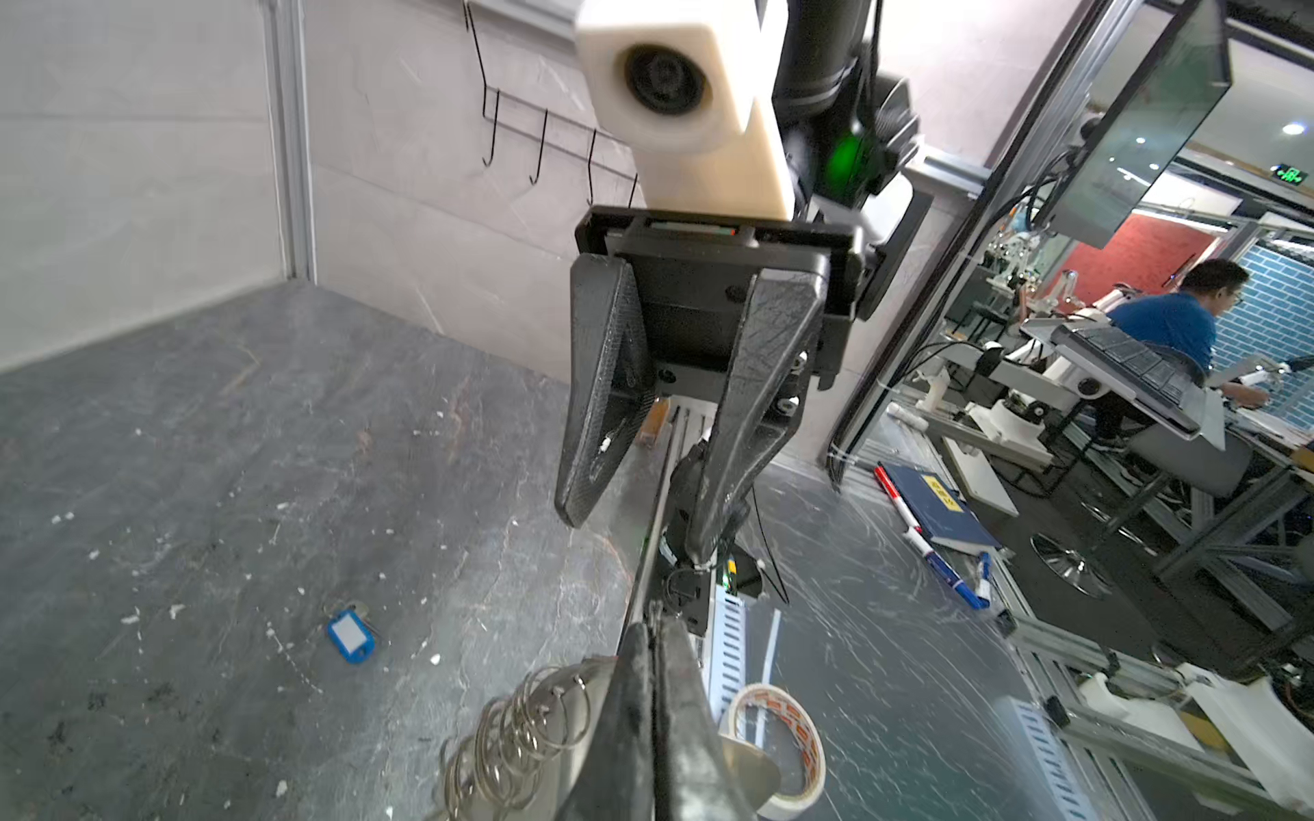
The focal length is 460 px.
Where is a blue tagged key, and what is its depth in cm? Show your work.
Pixel: (350, 636)
Edge pixels: (338, 616), (367, 658)
Apparent size = √((367 − 338)² + (658 − 616)²) = 51 px
True size ≈ 4.3 cm
Depth = focal length × true size / apparent size = 460 × 4.3 / 51 = 38.8 cm
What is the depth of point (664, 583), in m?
0.510
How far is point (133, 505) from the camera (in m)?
0.419
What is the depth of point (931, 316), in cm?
68.0
